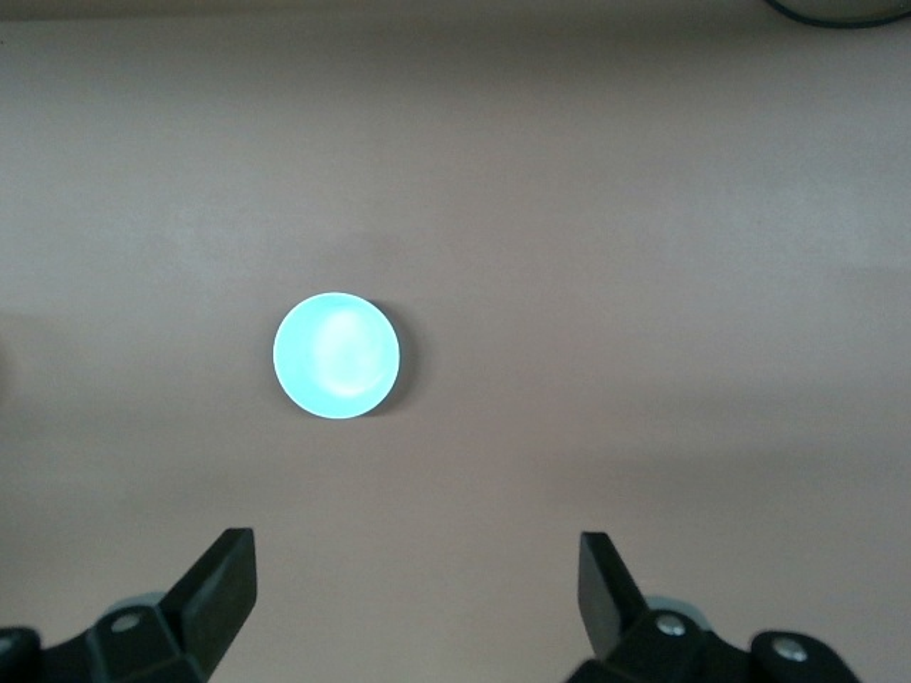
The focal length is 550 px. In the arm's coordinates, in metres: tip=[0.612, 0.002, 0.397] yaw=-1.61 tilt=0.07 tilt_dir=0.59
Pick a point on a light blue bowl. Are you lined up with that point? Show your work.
Light blue bowl: at (336, 345)
Spot straight below the gripper: (460, 378)
Error right in the picture ~ -0.124 m
Error up in the picture ~ 0.036 m
Picture right, in the arm's axes = (cos(yaw), sin(yaw)) = (cos(-1.61), sin(-1.61)) = (-0.039, -0.999)
Picture up, in the arm's axes = (-sin(yaw), cos(yaw)) = (0.999, -0.039)
Move = error right * picture right + error up * picture up = -0.124 * (-0.039, -0.999) + 0.036 * (0.999, -0.039) = (0.041, 0.122) m
New position = tip + move = (0.612, 0.002) + (0.041, 0.122) = (0.653, 0.124) m
Distance to move = sqrt(0.041**2 + 0.122**2) = 0.129 m
Lined up (within 0.02 m)? 0.129 >= 0.02, so no
